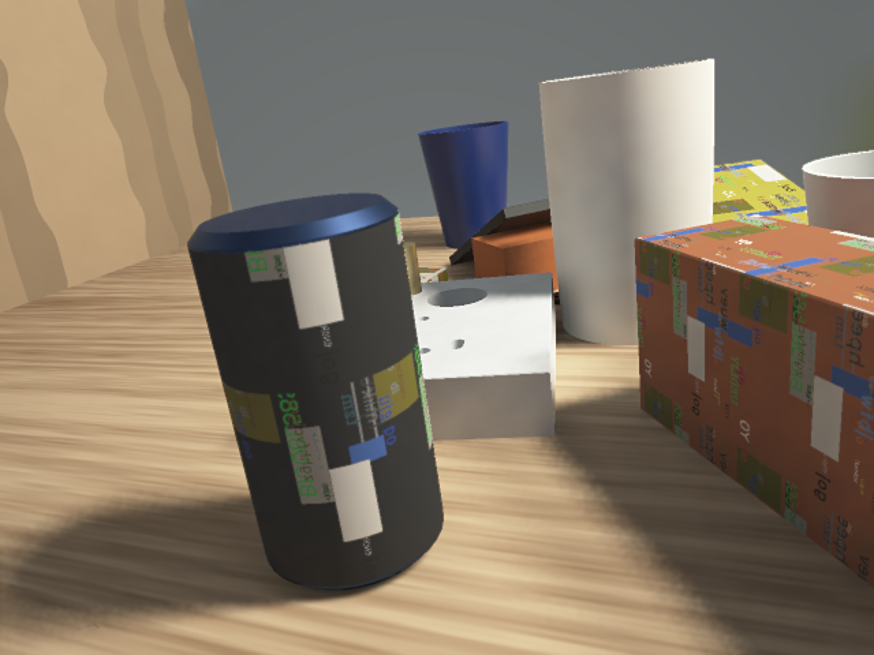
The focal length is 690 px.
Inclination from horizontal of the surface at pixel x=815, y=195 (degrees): 82°
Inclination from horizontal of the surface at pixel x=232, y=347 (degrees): 90°
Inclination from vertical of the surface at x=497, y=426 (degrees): 0°
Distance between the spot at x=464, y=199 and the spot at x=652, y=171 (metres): 0.31 m
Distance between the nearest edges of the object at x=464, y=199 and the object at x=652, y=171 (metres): 0.21 m
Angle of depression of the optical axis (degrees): 19°
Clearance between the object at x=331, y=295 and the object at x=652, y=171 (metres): 0.17 m
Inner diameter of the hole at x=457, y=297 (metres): 0.04 m
